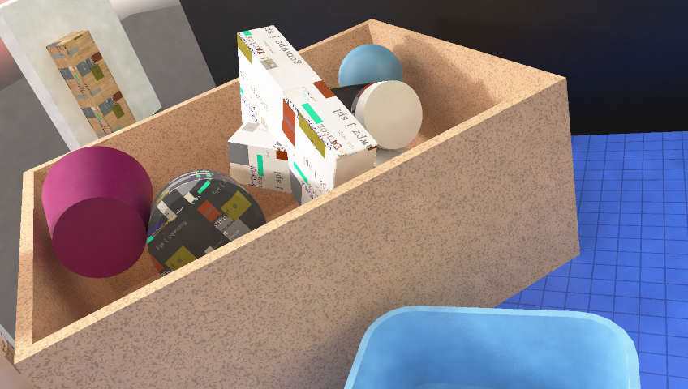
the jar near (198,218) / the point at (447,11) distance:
44.1 centimetres
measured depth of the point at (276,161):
49.8 centimetres
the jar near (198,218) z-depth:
41.5 centimetres
